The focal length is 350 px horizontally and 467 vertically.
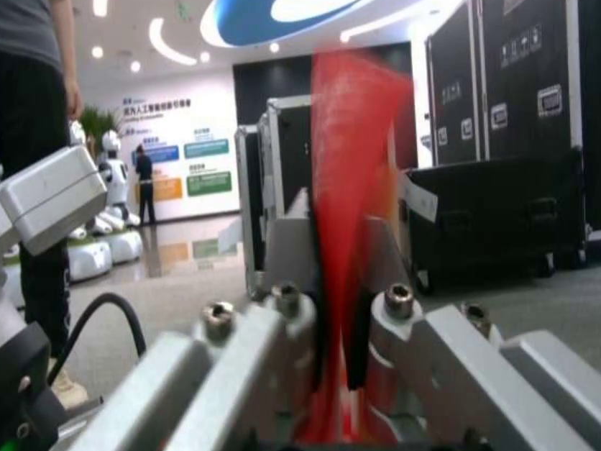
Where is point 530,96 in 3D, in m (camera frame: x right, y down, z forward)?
(1.232, -0.519, 1.865)

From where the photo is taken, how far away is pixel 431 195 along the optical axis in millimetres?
1453

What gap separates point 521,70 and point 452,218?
90.6cm

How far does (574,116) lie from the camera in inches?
64.97

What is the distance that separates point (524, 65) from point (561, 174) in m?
0.552

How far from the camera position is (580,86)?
64.67 inches

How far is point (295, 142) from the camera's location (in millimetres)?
1361

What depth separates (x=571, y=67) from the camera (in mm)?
1641

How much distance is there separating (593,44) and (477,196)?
2.661 ft

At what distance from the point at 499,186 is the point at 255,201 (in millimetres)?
1176

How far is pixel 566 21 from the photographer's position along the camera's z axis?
162.3 cm

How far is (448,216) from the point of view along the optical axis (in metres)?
1.533

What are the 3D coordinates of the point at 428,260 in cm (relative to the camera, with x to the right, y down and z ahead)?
(56.1, 11.6, 154.6)

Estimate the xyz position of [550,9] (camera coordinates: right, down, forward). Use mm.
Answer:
(1229, -797, 1700)

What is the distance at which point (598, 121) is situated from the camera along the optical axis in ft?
5.581

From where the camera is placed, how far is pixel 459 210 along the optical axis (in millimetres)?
1542

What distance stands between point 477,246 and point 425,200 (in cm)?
33.4

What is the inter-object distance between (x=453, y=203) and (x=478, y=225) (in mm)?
155
